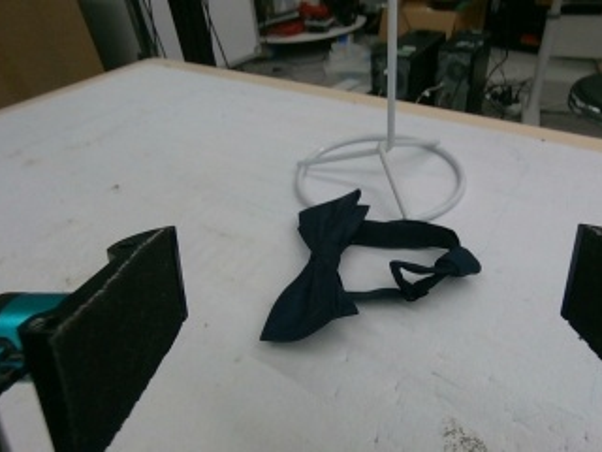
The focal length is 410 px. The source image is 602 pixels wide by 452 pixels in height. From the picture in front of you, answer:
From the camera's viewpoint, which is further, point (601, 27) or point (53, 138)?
point (601, 27)

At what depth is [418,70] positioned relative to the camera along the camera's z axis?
5.246ft

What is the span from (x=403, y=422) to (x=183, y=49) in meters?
1.50

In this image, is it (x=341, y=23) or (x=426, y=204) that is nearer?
(x=426, y=204)

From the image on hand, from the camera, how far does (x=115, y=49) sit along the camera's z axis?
2.25 meters

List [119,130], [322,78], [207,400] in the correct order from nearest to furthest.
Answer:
[207,400] < [119,130] < [322,78]

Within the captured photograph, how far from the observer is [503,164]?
0.33 metres

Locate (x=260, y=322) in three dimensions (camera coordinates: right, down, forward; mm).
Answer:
(-22, 55, 233)

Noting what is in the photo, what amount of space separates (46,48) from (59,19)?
0.13 metres

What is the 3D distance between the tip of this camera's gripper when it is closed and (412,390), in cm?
11.3

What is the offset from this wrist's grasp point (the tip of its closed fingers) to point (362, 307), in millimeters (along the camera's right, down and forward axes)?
(19, 41, 121)

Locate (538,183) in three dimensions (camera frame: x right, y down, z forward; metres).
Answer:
(0.186, -0.033, 0.306)

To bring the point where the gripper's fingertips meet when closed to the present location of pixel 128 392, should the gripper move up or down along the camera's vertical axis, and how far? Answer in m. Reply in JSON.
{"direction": "down", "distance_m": 0.022}

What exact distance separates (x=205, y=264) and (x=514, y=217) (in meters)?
0.22

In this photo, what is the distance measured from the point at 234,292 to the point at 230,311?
0.01 m

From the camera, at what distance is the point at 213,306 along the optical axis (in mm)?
248

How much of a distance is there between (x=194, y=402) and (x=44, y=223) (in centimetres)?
22.3

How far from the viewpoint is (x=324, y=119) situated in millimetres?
435

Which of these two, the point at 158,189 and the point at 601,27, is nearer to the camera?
the point at 158,189

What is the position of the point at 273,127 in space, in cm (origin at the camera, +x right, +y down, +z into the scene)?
(-2.8, -10.4, 43.4)

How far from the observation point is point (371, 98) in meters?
0.47

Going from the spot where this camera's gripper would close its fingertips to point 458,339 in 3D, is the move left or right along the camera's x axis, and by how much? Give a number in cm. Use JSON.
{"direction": "right", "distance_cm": 6.6}

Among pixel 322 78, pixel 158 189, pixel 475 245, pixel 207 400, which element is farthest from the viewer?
pixel 322 78

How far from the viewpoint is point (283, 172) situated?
0.36 meters

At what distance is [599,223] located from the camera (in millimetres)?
263

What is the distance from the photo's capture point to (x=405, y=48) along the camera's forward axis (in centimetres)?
159.9

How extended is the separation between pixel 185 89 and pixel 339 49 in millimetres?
2305
